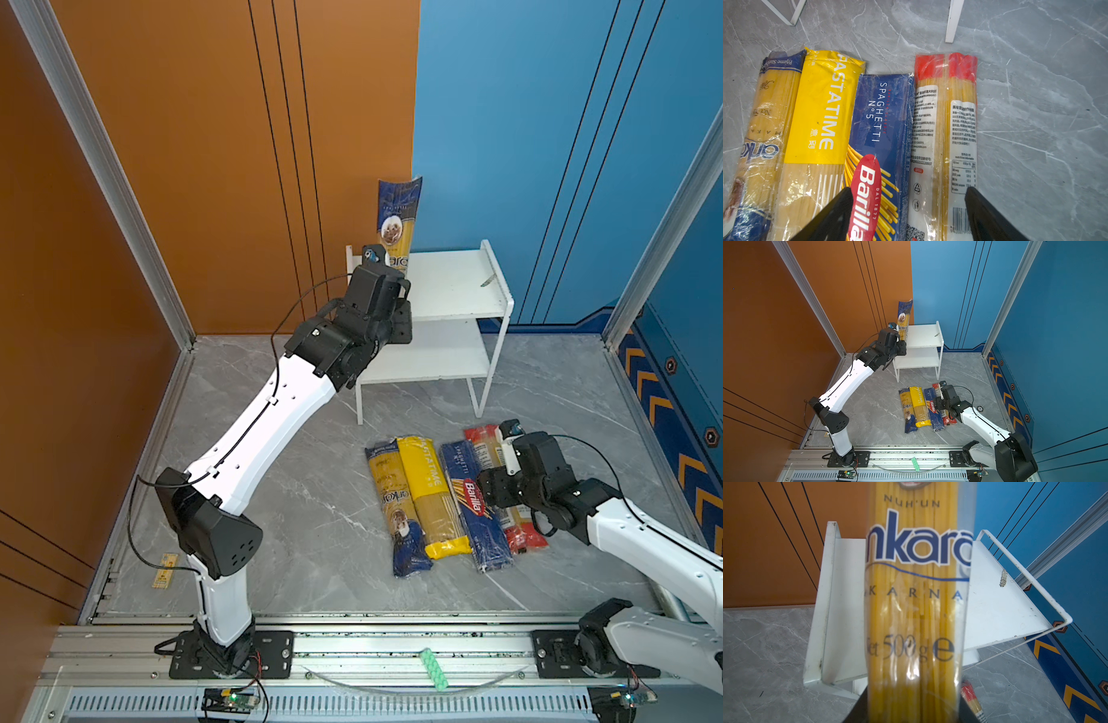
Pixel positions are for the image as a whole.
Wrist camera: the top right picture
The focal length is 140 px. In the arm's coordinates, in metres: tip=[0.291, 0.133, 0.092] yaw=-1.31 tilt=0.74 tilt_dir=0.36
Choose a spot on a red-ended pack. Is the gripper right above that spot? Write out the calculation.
Red-ended pack: pixel (945, 125)
Going straight down, the gripper lands at: (913, 179)
Error right in the image ≈ 0.038 m
Error up in the image ≈ 0.056 m
Image right, in the arm's axes = (cos(yaw), sin(yaw)) = (cos(-1.31), sin(-1.31)) = (0.258, -0.966)
Image up, in the arm's axes = (-sin(yaw), cos(yaw)) = (0.966, 0.258)
Move = error right * image right + error up * image up = 0.038 * (0.258, -0.966) + 0.056 * (0.966, 0.258) = (0.064, -0.022) m
Goal = tip + move = (0.291, 0.133) + (0.064, -0.022) = (0.355, 0.111) m
Length of the move = sqrt(0.064^2 + (-0.022)^2) = 0.068 m
Lined up (within 0.02 m)? 0.068 >= 0.02, so no
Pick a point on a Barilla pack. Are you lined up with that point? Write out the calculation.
Barilla pack: pixel (881, 125)
Going straight down, the gripper lands at: (913, 179)
Error right in the image ≈ -0.035 m
Error up in the image ≈ 0.056 m
Image right, in the arm's axes = (cos(yaw), sin(yaw)) = (cos(-1.31), sin(-1.31)) = (0.258, -0.966)
Image up, in the arm's axes = (-sin(yaw), cos(yaw)) = (0.966, 0.258)
Move = error right * image right + error up * image up = -0.035 * (0.258, -0.966) + 0.056 * (0.966, 0.258) = (0.045, 0.048) m
Goal = tip + move = (0.291, 0.133) + (0.045, 0.048) = (0.336, 0.181) m
Length of the move = sqrt(0.045^2 + 0.048^2) = 0.066 m
Lined up (within 0.02 m)? 0.066 >= 0.02, so no
